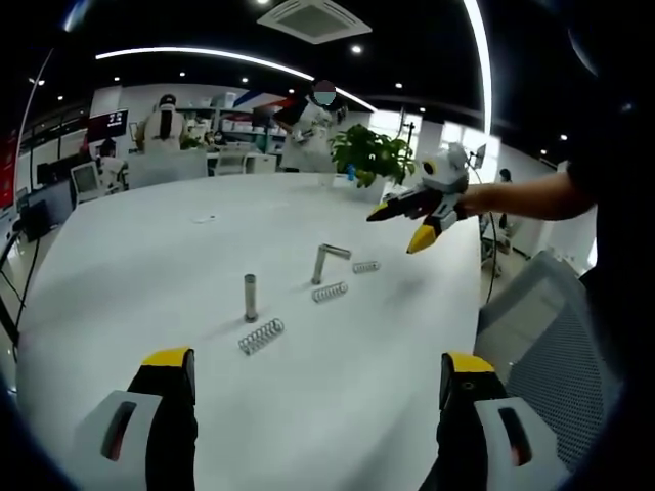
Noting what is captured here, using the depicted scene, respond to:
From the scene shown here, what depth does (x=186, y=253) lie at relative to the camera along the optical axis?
1.048 feet

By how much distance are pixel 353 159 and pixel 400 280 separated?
0.650 m

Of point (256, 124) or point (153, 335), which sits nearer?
point (153, 335)

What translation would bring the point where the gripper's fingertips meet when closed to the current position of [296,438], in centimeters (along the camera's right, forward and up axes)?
(-2.5, 0.4, -8.1)

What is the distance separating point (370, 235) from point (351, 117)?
6.002 metres

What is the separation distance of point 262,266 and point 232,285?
0.217 ft

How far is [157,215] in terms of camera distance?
0.443 metres

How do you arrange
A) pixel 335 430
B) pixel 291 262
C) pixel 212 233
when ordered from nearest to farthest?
pixel 335 430, pixel 291 262, pixel 212 233

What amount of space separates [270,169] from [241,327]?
318.9cm

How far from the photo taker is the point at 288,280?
0.308m

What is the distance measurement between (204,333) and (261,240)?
24.3 cm

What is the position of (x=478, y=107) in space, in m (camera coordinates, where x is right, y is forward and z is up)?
(3.245, 2.895, 3.104)

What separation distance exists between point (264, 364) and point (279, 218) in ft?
1.360

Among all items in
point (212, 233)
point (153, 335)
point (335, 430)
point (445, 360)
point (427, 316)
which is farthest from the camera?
point (212, 233)

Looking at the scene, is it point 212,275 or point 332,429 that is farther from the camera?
point 212,275

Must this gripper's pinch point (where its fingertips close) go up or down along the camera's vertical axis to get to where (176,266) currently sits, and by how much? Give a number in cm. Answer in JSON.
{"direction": "up", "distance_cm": 4.0}

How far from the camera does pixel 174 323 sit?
0.190m

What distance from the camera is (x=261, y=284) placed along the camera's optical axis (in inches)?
11.36

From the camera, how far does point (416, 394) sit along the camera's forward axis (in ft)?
0.542

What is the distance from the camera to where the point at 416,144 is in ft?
15.012

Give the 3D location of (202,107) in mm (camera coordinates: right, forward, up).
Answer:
(-2851, 3566, 3411)

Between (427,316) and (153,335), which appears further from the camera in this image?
(427,316)

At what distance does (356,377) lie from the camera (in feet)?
0.593

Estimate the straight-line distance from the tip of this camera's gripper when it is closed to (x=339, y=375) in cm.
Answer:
8.6

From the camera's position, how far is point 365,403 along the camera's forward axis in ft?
0.512

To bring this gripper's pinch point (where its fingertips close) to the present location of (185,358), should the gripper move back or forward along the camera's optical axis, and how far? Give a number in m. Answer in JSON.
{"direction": "back", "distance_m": 0.035}

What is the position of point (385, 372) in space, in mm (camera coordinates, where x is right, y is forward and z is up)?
(61, 189, -119)
